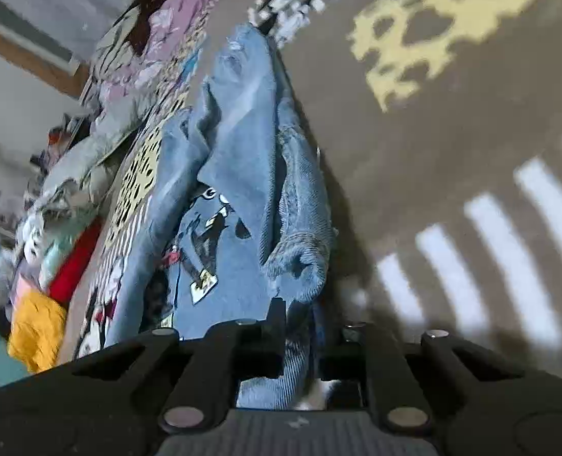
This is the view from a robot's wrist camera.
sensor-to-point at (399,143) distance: 17.3cm
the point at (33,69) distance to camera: 165.8cm
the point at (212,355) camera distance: 8.0cm
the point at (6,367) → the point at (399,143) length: 155.8cm
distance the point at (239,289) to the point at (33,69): 219.1cm
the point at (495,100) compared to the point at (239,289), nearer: the point at (495,100)
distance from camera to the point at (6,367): 110.0cm
